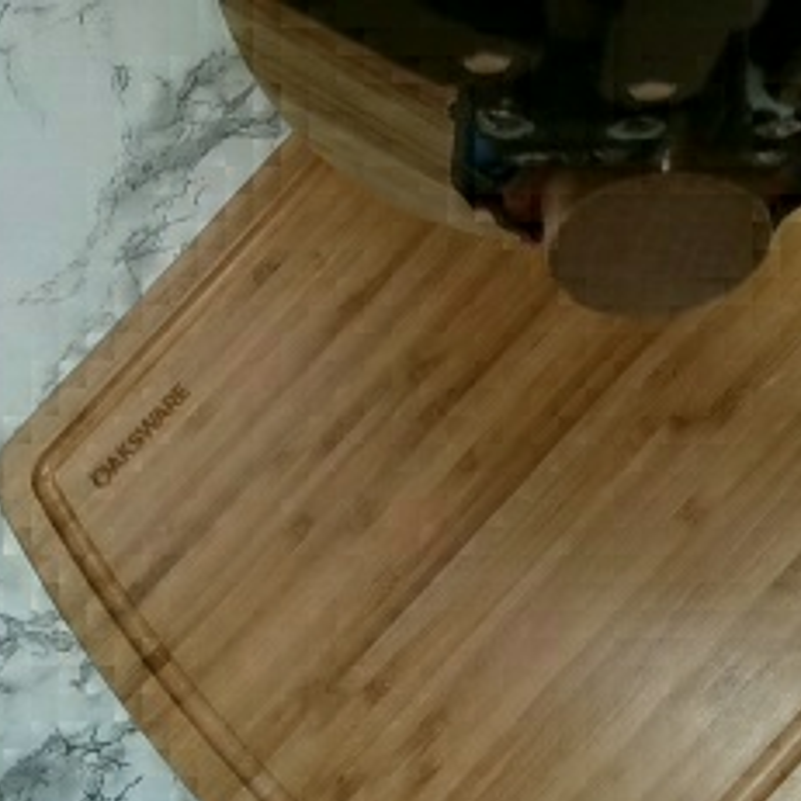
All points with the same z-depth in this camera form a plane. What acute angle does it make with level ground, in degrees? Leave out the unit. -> 20
